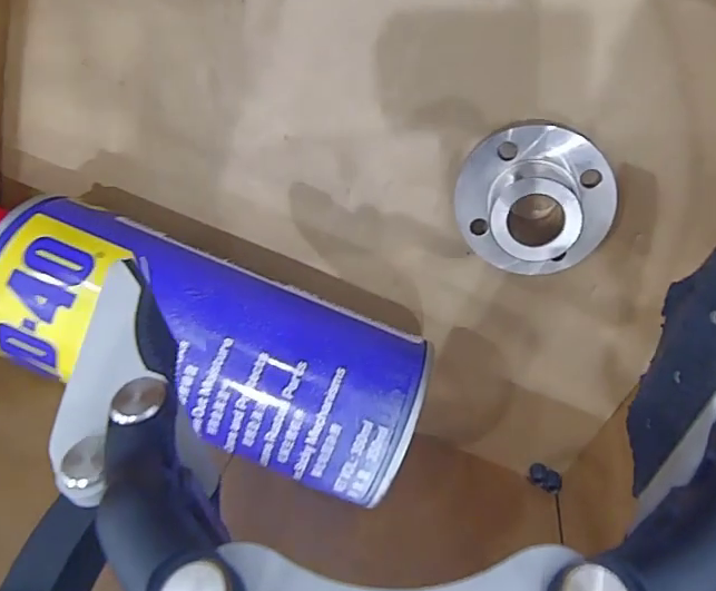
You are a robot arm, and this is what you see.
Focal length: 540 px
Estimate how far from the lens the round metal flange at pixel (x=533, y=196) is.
7.1 inches
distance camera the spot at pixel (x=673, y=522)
2.6 inches
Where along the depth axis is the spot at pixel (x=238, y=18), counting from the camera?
7.1 inches
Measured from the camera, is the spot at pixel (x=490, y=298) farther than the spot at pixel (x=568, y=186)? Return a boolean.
true
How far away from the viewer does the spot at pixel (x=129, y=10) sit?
7.4 inches
